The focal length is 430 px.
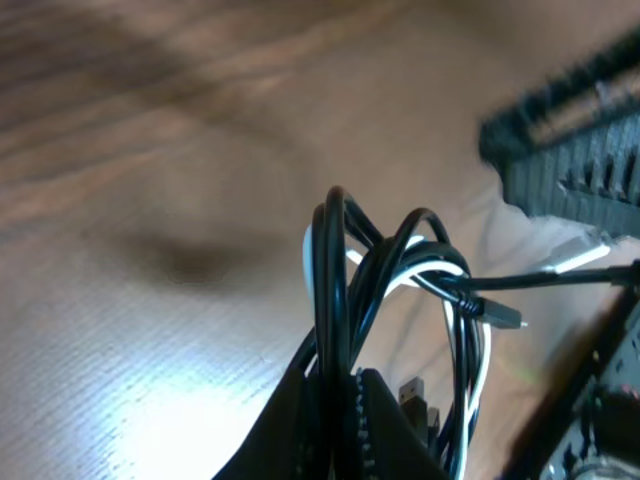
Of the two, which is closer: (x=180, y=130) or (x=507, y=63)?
(x=180, y=130)

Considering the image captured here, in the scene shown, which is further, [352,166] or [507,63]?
[507,63]

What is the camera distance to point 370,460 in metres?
0.06

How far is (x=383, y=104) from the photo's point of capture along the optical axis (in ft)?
1.06

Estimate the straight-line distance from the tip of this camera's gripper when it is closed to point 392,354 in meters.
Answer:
0.24

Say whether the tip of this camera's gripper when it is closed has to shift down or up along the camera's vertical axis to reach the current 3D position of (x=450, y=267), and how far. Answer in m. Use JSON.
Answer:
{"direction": "up", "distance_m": 0.024}

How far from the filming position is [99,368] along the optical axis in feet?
0.76

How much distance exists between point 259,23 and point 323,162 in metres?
0.10

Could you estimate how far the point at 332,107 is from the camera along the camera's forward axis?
302mm

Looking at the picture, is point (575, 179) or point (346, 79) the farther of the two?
point (346, 79)

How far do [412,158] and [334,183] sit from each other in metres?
0.08

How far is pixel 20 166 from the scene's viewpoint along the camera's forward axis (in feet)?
0.71

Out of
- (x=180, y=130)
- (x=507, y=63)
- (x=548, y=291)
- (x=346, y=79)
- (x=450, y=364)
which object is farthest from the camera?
(x=548, y=291)

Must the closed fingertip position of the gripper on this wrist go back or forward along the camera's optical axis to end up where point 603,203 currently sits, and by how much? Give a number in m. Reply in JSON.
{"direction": "forward", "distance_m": 0.019}

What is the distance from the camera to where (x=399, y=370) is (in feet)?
1.08

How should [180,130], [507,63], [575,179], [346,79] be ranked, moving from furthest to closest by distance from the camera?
1. [507,63]
2. [346,79]
3. [180,130]
4. [575,179]

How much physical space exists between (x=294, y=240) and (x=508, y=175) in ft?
0.60

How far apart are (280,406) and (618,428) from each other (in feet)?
1.41

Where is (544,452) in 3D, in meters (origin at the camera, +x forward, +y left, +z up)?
(0.389, -0.207, -0.196)

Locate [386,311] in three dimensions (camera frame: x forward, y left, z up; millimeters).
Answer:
(323, -49, -53)

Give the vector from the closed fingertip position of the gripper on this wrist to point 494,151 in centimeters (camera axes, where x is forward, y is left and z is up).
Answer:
(4.5, -5.5, 6.3)

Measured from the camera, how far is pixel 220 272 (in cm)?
26.3

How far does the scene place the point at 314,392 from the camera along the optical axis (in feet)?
0.28

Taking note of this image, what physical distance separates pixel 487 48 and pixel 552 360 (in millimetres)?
307

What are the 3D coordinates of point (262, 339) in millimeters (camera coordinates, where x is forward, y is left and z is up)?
(276, 37, -63)

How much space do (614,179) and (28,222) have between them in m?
0.24

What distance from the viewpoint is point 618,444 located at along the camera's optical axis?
1.217ft
